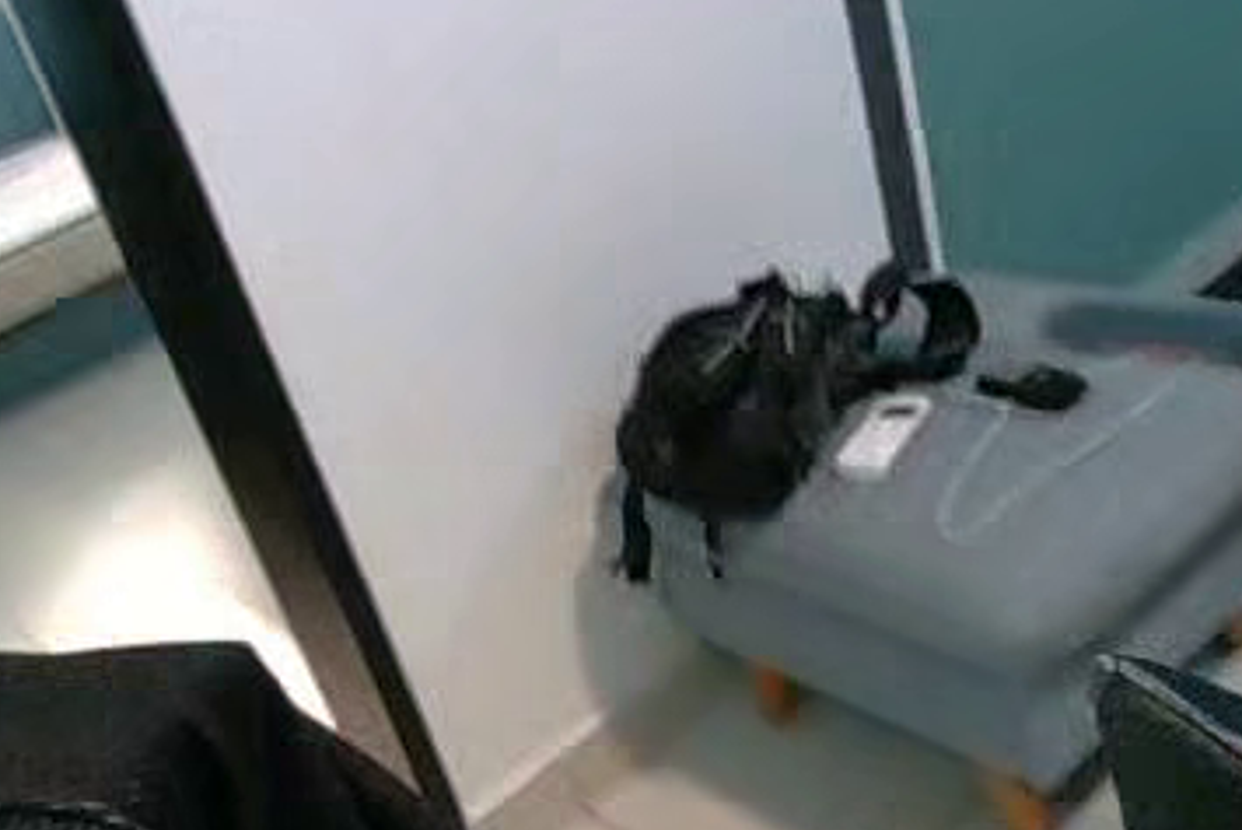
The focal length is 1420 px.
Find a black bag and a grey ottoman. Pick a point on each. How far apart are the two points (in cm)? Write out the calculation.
Black bag: pixel (757, 379), depth: about 115.3 cm
Grey ottoman: pixel (1016, 527), depth: about 103.6 cm
Gap across the image: about 21.0 cm
Depth gap = 115.3 - 103.6 = 11.7 cm
Straight-line distance = sqrt(gap across the image^2 + depth gap^2) = sqrt(21.0^2 + 11.7^2) = 24.0 cm
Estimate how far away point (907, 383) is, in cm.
121.9
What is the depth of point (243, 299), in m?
1.077
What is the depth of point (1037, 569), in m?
1.003
